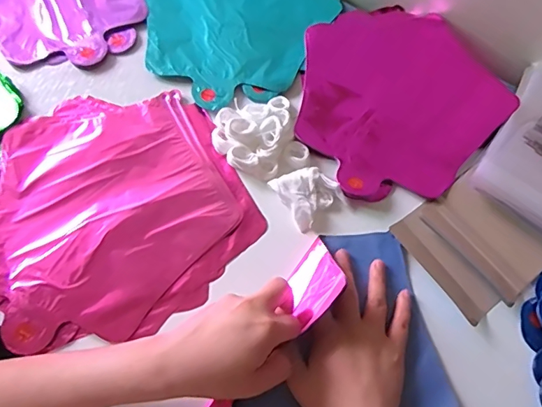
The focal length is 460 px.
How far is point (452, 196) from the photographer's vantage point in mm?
463

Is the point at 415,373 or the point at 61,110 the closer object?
the point at 415,373

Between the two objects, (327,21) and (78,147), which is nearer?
(78,147)

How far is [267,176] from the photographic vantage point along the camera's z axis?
45.9 centimetres

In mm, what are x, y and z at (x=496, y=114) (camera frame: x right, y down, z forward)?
(249, -99, 505)

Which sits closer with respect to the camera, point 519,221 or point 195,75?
point 519,221

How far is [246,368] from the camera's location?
33.1cm

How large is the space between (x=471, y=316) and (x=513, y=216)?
0.392 feet

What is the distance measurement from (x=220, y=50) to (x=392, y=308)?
33.6 centimetres

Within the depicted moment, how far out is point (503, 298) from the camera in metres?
0.426

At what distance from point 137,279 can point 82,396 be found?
0.120 meters

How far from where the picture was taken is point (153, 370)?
31.7 centimetres

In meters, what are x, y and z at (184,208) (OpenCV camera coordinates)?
(-0.084, 0.005, 0.445)

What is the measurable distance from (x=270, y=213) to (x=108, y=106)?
0.213m

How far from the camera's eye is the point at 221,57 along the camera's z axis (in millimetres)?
520

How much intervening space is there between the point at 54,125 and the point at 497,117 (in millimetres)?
476

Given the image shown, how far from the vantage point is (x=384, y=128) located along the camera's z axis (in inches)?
19.16

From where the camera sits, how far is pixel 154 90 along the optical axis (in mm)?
500

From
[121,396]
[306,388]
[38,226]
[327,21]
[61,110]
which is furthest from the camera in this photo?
[327,21]

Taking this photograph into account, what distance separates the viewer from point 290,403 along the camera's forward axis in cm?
37.7

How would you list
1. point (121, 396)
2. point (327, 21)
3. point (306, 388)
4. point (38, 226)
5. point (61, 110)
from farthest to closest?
point (327, 21) → point (61, 110) → point (38, 226) → point (306, 388) → point (121, 396)

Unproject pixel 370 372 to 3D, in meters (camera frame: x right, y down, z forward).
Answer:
(0.080, 0.136, 0.368)

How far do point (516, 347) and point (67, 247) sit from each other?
0.415 meters
